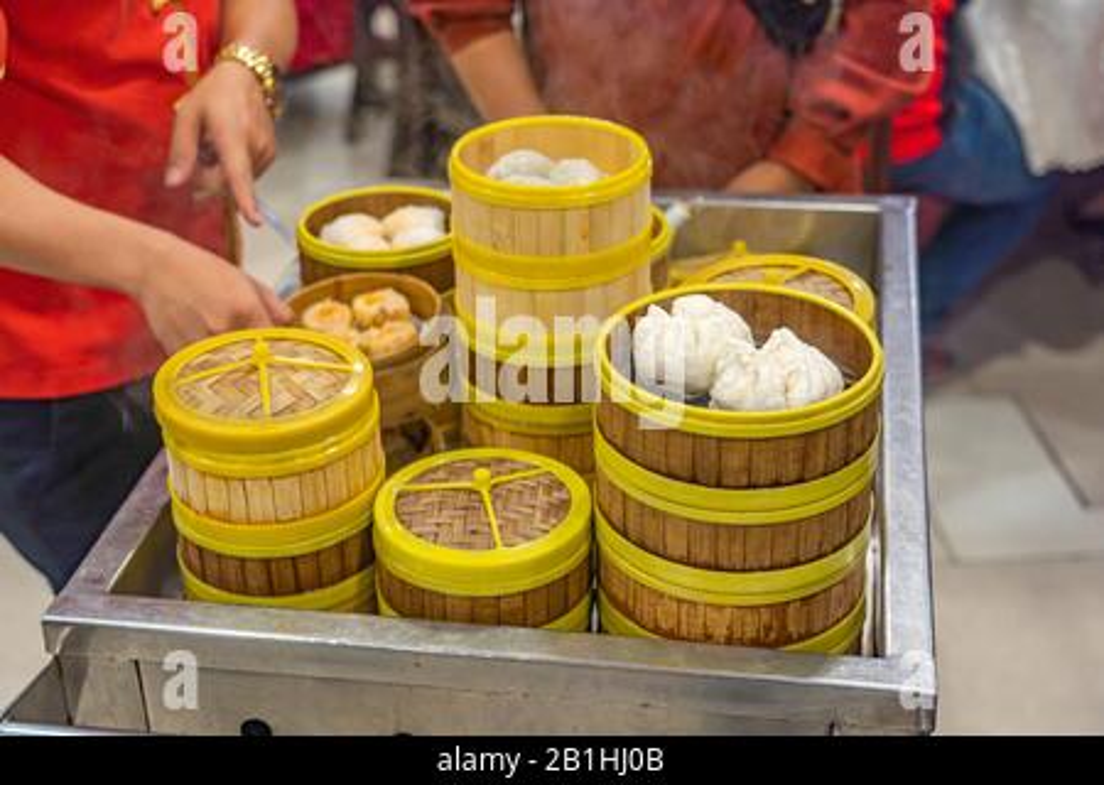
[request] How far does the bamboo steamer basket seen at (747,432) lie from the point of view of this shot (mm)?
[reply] Maybe 1333mm.
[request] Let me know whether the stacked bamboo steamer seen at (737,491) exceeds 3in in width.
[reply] Yes.
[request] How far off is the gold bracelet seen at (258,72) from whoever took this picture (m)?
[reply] It's roughly 1.808m from the lens.
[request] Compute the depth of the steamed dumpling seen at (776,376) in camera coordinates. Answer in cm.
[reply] Its depth is about 137.3cm.
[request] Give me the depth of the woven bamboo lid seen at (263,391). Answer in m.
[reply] 1.461m.
